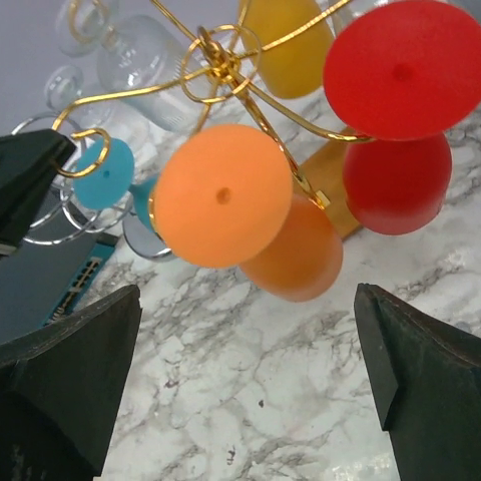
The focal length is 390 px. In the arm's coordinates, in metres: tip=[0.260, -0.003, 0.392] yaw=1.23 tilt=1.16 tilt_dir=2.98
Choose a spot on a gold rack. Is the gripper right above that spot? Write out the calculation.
Gold rack: at (224, 62)
Spot straight below the gripper: (380, 328)
Error right in the picture ≈ -0.036 m
Error up in the picture ≈ 0.150 m
Picture right, in the arm's axes = (cos(yaw), sin(yaw)) = (cos(1.23), sin(1.23)) = (0.334, 0.942)
Picture up, in the arm's axes = (-sin(yaw), cos(yaw)) = (-0.942, 0.334)
Move = error right * picture right + error up * picture up = -0.036 * (0.334, 0.942) + 0.150 * (-0.942, 0.334) = (-0.153, 0.016) m
Goal = tip + move = (0.260, -0.003) + (-0.153, 0.016) = (0.107, 0.013) m
Distance to move = sqrt((-0.153)^2 + 0.016^2) = 0.154 m
Lined up (within 0.02 m)? 0.154 >= 0.02, so no
